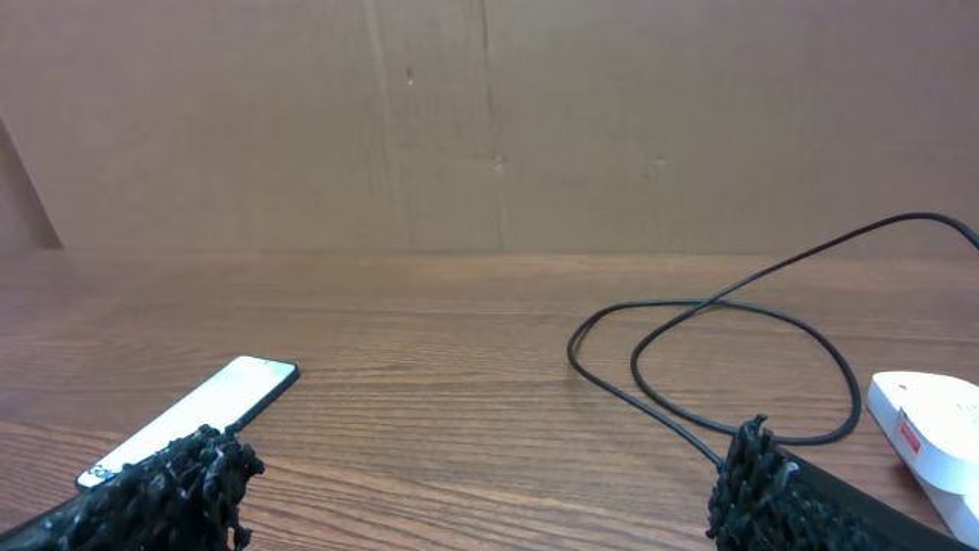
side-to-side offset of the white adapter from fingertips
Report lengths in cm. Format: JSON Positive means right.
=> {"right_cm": 26.0}
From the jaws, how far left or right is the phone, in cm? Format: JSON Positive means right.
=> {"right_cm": -21.4}
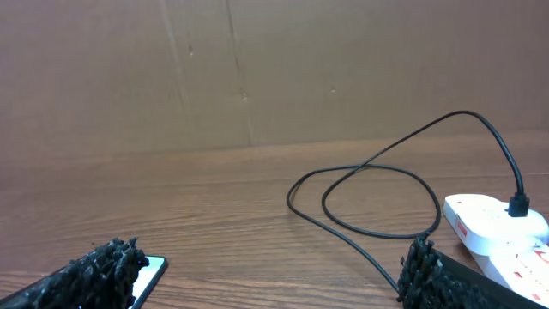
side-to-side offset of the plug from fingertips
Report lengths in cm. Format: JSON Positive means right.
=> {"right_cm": 23.2}
